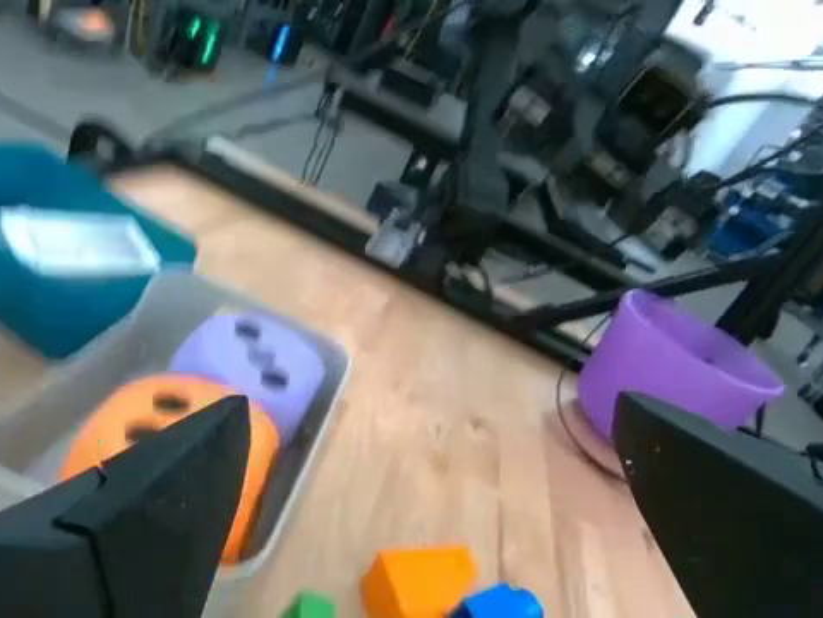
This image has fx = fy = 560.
how much do we shift the wrist sideways to center the fingers on the purple die at (244, 351)
[mm] Roughly is fine. Tell me briefly.
About 87 millimetres to the left, I think.

What advance is still needed to bring the fingertips level with the purple die at (244, 351) (mm)? Roughly is fine. Tell me briefly.
196 millimetres along the approach axis.

How far in front of the end effector tip, along its axis, is the orange dotted die at (419, 581) (mm)? Roughly is fine. Tell me briefly.
140 millimetres ahead.

